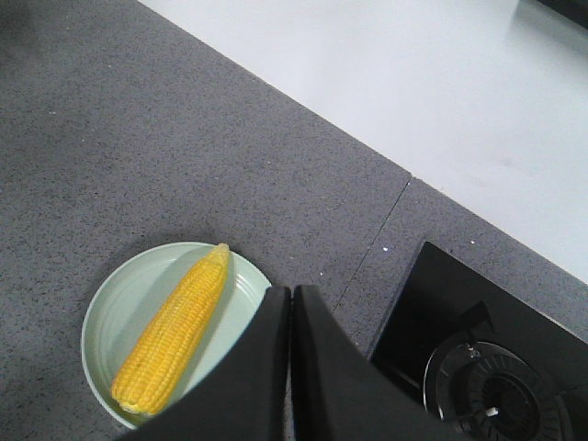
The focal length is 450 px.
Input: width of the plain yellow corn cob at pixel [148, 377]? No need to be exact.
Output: That'd be about 2 inches.
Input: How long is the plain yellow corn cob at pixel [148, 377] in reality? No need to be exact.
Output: I make the plain yellow corn cob at pixel [148, 377] about 7 inches.
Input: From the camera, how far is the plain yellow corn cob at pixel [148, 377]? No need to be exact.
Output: Somewhere near 16 inches.
